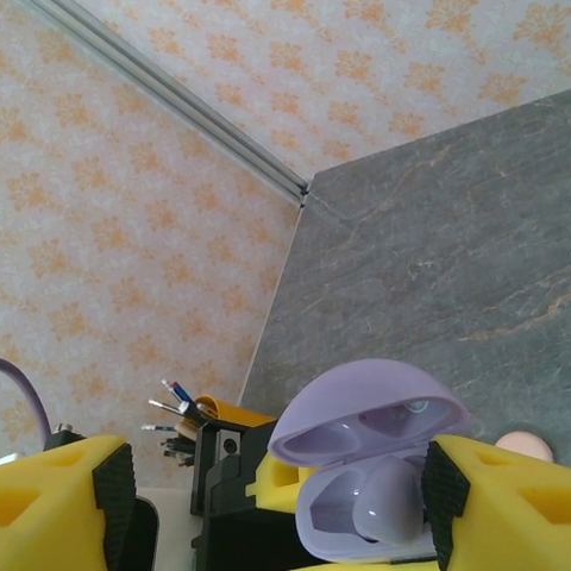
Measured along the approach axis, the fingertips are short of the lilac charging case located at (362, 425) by 1.7cm.
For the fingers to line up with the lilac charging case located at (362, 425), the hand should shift 2.0cm to the right.
